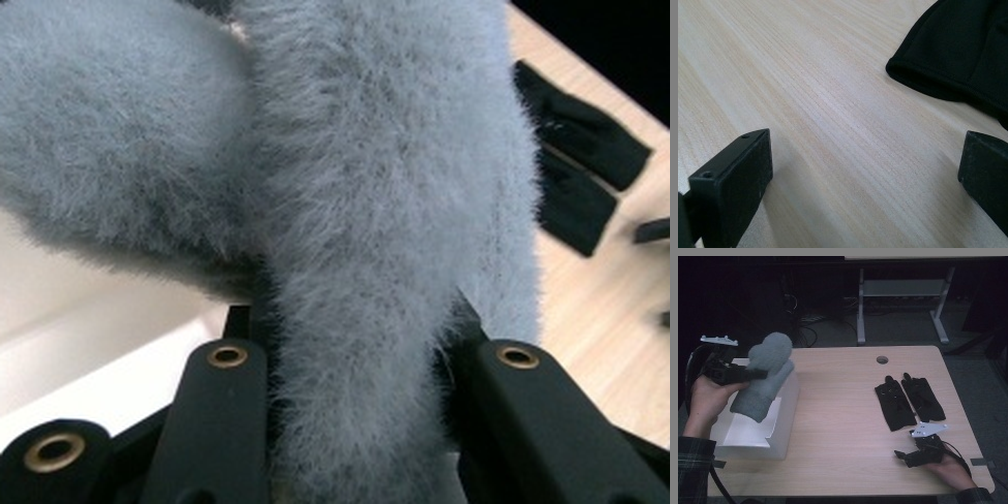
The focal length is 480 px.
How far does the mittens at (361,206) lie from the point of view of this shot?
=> roughly 0.08m
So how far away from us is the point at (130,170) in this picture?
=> roughly 0.09m
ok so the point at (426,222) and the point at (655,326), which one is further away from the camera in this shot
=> the point at (655,326)
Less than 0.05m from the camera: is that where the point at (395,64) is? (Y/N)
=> N
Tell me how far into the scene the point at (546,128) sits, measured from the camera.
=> roughly 0.52m
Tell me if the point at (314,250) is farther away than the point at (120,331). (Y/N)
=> N
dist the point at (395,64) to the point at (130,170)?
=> roughly 0.05m
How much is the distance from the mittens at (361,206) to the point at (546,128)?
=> roughly 0.51m
